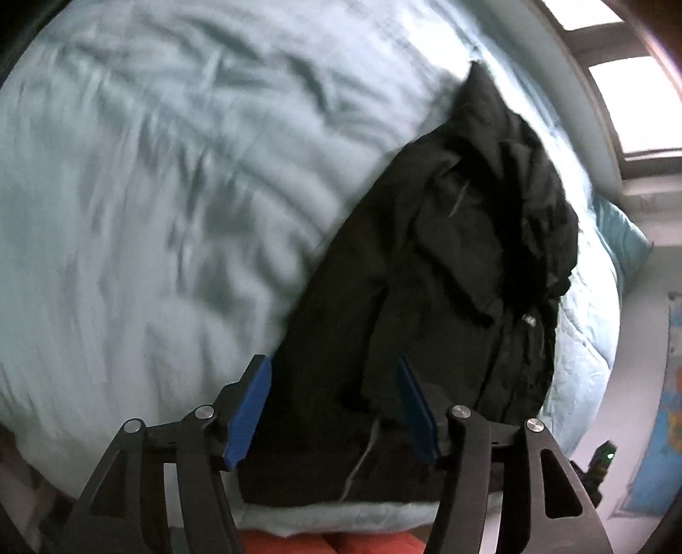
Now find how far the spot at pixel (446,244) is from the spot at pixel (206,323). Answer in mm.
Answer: 209 millimeters
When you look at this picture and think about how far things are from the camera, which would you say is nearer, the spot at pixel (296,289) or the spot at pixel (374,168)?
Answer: the spot at pixel (296,289)
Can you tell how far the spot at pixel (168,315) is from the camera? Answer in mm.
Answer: 136 millimeters
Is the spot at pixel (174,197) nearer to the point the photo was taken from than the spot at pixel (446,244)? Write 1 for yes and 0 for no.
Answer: 1
